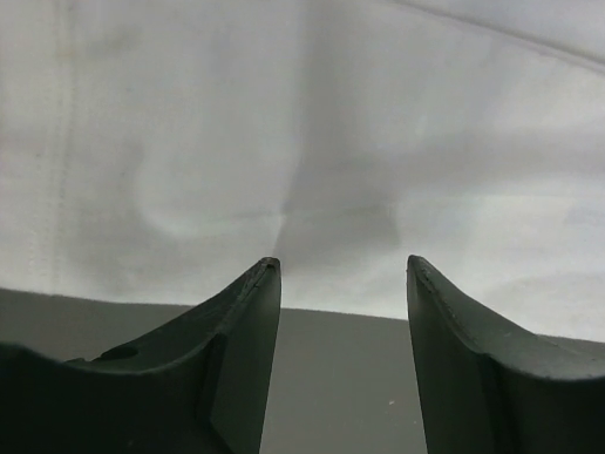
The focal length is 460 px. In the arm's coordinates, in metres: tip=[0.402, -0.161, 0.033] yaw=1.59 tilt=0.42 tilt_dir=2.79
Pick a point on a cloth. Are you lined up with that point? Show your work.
Cloth: at (339, 102)
Spot straight below the gripper: (335, 244)
Offset right in the image ≈ 0.002 m
Offset up in the image ≈ 0.051 m
Image right, in the arm's axes = (cos(yaw), sin(yaw)) = (cos(1.59), sin(1.59)) = (-0.019, 1.000)
Image up, in the arm's axes = (-sin(yaw), cos(yaw)) = (-1.000, -0.019)
Move = offset right × image right + offset up × image up = 0.002 × (-0.019, 1.000) + 0.051 × (-1.000, -0.019) = (-0.051, 0.001) m
New position = tip + move = (0.402, -0.161) + (-0.051, 0.001) = (0.351, -0.160) m
Distance to move = √((-0.051)² + 0.001²) = 0.051 m
Lined up (within 0.02 m)? 0.051 ≥ 0.02, so no
